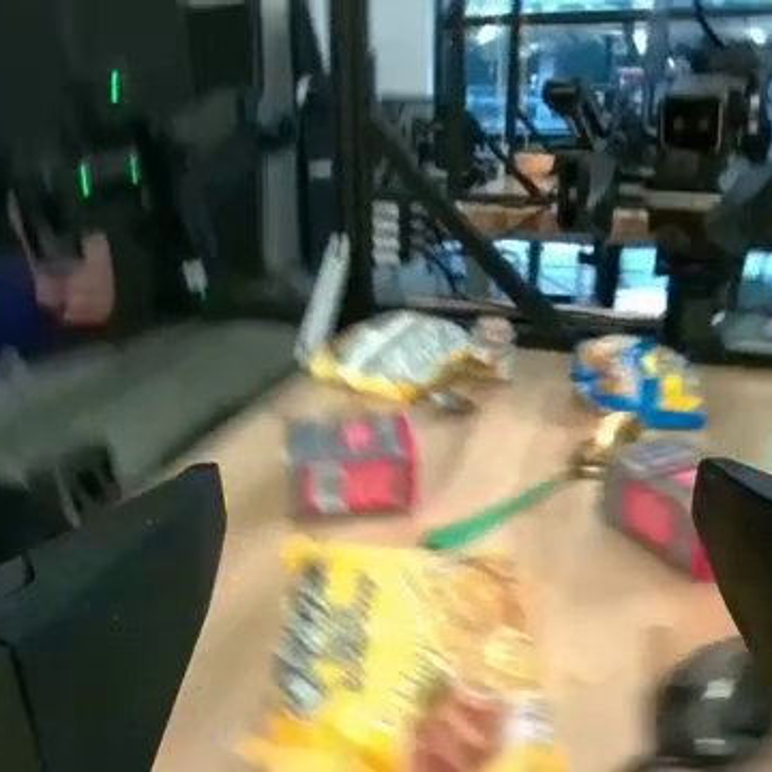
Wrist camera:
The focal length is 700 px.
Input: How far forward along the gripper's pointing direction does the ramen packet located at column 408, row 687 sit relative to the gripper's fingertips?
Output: 10.9 cm
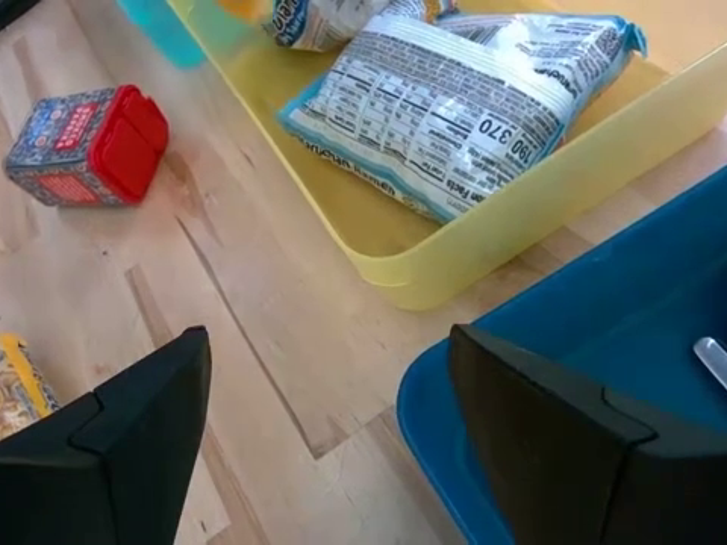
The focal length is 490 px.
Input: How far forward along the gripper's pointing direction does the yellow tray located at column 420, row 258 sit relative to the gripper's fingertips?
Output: 5.7 cm
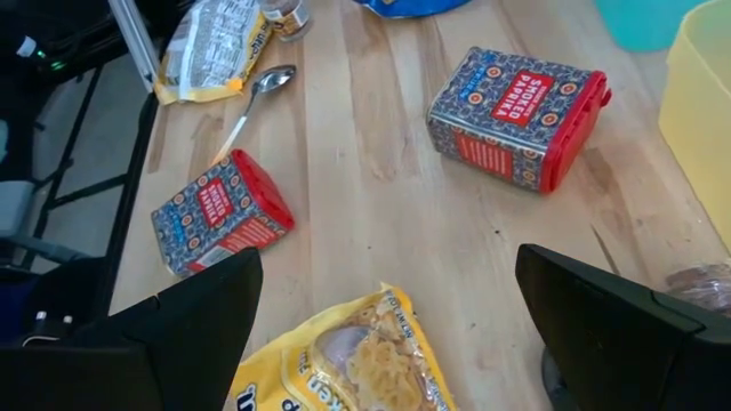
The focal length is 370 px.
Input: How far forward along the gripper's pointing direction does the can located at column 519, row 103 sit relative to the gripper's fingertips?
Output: 12.1 cm
